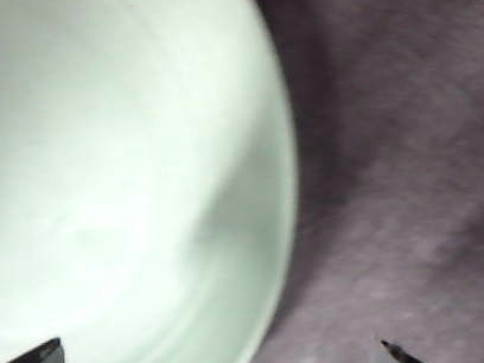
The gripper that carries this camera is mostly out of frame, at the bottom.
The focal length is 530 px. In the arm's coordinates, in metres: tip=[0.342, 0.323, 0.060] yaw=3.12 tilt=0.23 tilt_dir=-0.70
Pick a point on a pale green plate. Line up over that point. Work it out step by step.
Pale green plate: at (69, 145)
Where the gripper would land: (237, 328)
Gap right in the picture ~ -0.057 m
Gap up in the picture ~ 0.049 m
Picture right, in the arm's axes = (cos(yaw), sin(yaw)) = (cos(3.12), sin(3.12)) = (-1.000, 0.022)
Picture up, in the arm's axes = (-sin(yaw), cos(yaw)) = (-0.022, -1.000)
Move = gap right * picture right + gap up * picture up = -0.057 * (-1.000, 0.022) + 0.049 * (-0.022, -1.000) = (0.056, -0.050) m
Target = tip + move = (0.342, 0.323) + (0.056, -0.050) = (0.398, 0.273) m
Length of the move = sqrt(0.056**2 + (-0.050)**2) = 0.075 m
Lined up to begin with (within 0.02 m)? 0.075 >= 0.02, so no
